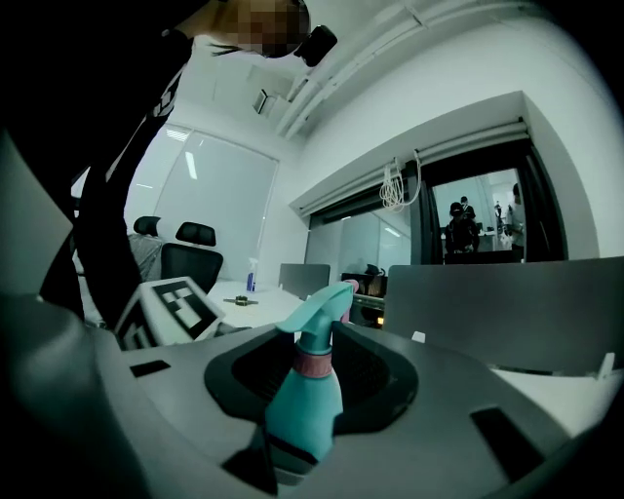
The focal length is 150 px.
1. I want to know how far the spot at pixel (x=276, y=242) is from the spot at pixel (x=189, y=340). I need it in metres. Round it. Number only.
1.69
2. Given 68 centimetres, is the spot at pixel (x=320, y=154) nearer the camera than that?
no
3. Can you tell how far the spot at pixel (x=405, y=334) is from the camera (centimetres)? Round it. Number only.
37
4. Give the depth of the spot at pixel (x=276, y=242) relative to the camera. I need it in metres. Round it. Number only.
1.72
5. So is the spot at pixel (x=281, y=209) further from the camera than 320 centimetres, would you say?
no
